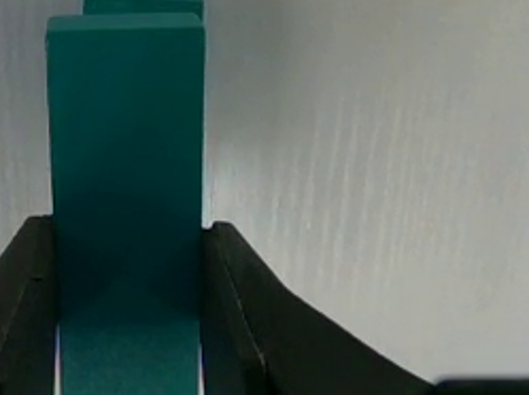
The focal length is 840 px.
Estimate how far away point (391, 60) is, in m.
0.198
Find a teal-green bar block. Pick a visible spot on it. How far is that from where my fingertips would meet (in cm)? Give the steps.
Where the fingertips would meet: at (131, 240), depth ≈ 14.9 cm
Teal-green bar block: at (124, 75), depth ≈ 13.5 cm
Ahead = object depth - fingertip depth = 13.5 - 14.9 = -1.4 cm
Right of the fingertips ≈ -0.1 cm
Down from the fingertips ≈ -2.9 cm
Total distance = √(ahead² + right² + down²) = √((-1.4)² + (-0.1)² + (-2.9)²) = 3.2 cm
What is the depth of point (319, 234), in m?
0.212
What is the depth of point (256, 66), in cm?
19.8
